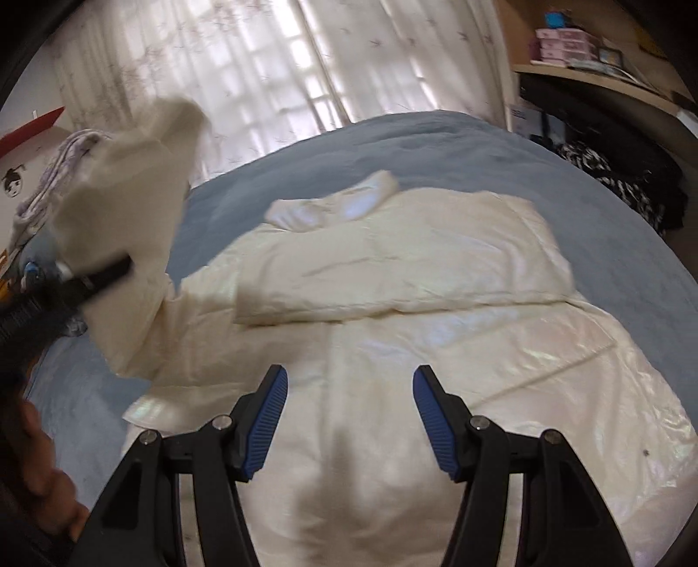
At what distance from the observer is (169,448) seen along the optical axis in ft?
0.202

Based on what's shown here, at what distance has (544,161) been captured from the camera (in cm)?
45.9

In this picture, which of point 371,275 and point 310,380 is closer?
point 310,380

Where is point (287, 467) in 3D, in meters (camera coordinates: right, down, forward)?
(-0.047, 0.125, 0.168)

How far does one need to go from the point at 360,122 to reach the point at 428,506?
4.310 ft

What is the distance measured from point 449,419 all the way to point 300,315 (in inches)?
8.70

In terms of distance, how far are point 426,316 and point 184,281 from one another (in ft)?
1.381

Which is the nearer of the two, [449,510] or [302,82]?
[449,510]

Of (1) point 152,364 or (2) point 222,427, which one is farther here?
(1) point 152,364

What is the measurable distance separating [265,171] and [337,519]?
3.314ft

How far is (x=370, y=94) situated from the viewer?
3.259 ft

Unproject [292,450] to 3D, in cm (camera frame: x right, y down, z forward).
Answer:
(-4.4, 11.5, 17.9)

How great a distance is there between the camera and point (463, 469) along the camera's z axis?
2.34 inches

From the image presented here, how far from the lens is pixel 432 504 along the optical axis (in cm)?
12.5

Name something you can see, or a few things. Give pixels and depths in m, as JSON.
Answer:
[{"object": "large cream padded jacket", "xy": [392, 279], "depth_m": 0.267}, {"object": "blue bed", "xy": [436, 144], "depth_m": 0.629}]

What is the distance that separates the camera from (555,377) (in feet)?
0.509

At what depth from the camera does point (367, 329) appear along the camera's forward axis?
0.255 metres

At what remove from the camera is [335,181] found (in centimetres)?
60.3
